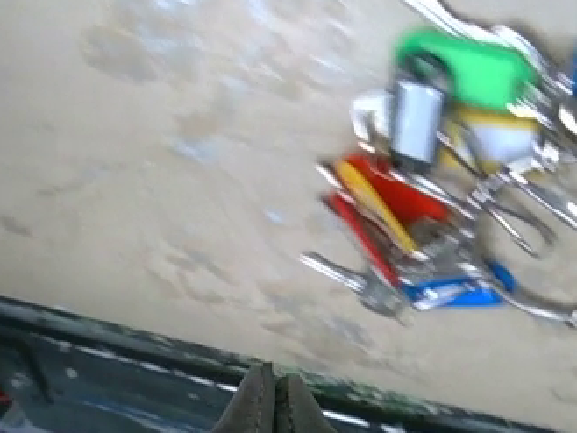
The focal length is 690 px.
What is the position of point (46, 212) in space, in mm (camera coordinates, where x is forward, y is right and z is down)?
(392, -138, -2)

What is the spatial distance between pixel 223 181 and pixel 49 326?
0.739 ft

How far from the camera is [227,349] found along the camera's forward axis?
1.323 feet

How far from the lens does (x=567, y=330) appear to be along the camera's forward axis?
0.961ft

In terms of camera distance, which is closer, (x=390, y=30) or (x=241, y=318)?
(x=390, y=30)

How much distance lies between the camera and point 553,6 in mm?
220

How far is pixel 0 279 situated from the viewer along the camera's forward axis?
0.462 metres

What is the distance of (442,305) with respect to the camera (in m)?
0.309

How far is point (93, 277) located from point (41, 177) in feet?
0.236

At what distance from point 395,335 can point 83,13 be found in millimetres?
204

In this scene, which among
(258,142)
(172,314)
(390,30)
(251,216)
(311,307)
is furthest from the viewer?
(172,314)

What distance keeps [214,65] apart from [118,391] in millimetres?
284

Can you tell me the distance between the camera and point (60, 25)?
305 millimetres

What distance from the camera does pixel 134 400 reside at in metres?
0.477

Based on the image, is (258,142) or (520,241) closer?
(520,241)

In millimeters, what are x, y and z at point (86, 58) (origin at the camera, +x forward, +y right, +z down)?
(310, -89, -69)

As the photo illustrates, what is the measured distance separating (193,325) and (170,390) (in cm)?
7.3

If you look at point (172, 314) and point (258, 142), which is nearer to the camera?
point (258, 142)

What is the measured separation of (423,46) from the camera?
0.793ft

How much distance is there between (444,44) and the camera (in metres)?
0.237

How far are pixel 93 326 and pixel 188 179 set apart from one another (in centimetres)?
17.2

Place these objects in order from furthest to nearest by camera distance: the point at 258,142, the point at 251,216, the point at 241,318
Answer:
the point at 241,318
the point at 251,216
the point at 258,142

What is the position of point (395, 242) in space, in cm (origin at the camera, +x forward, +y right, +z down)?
(28.6, 4.4, 1.1)
